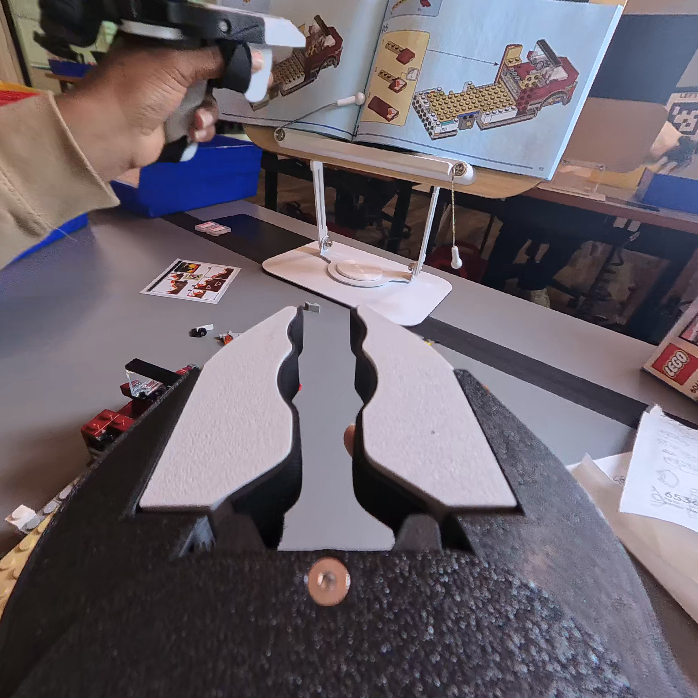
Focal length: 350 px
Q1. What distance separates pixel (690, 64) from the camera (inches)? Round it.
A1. 133 in

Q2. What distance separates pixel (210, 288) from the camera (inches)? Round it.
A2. 16 in

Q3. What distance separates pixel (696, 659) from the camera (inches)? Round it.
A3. 7 in

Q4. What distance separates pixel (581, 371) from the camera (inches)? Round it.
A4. 15 in

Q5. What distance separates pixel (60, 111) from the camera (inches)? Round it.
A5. 9 in

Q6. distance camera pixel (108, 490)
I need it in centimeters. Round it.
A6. 6 cm

